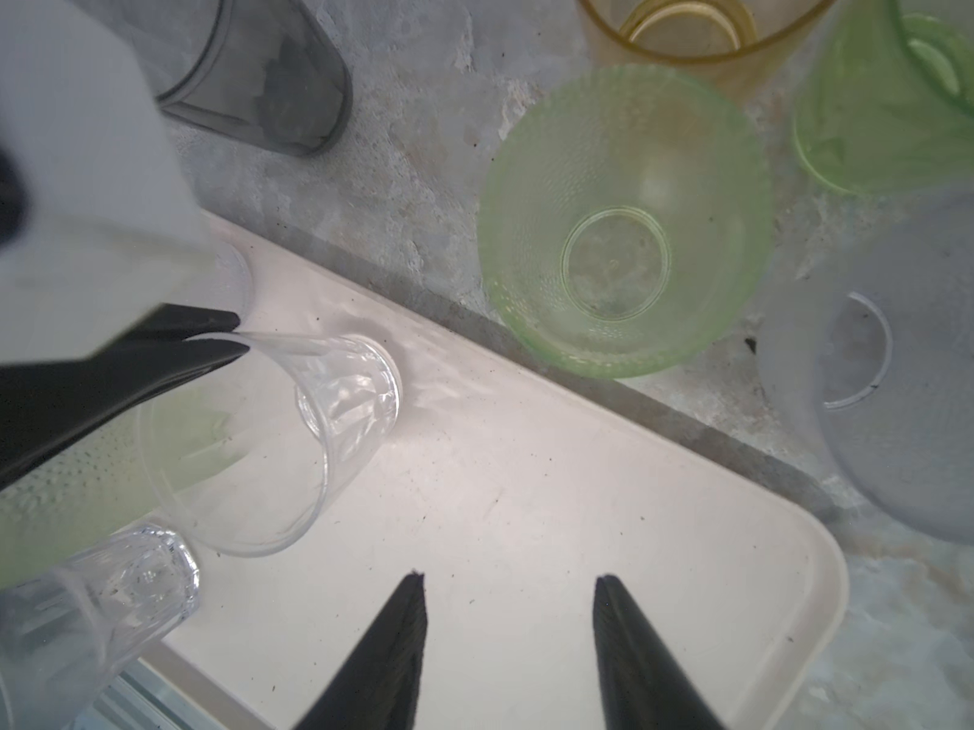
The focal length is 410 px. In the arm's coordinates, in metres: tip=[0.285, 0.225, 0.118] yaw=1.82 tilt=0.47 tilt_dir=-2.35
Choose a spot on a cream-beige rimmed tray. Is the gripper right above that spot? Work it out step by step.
Cream-beige rimmed tray: pixel (514, 493)
Going straight down, the gripper lands at: (562, 464)
Error right in the image ≈ -0.023 m
Error up in the image ≈ -0.016 m
Image right, in the arm's axes = (cos(yaw), sin(yaw)) = (cos(1.82), sin(1.82)) = (-0.247, 0.969)
Image up, in the arm's axes = (-sin(yaw), cos(yaw)) = (-0.969, -0.247)
Move = error right * image right + error up * image up = -0.023 * (-0.247, 0.969) + (-0.016) * (-0.969, -0.247) = (0.021, -0.018) m
Goal = tip + move = (0.285, 0.225) + (0.021, -0.018) = (0.306, 0.207) m
Length of the move = sqrt(0.021^2 + (-0.018)^2) = 0.028 m
Lined up (within 0.02 m)? 0.028 >= 0.02, so no
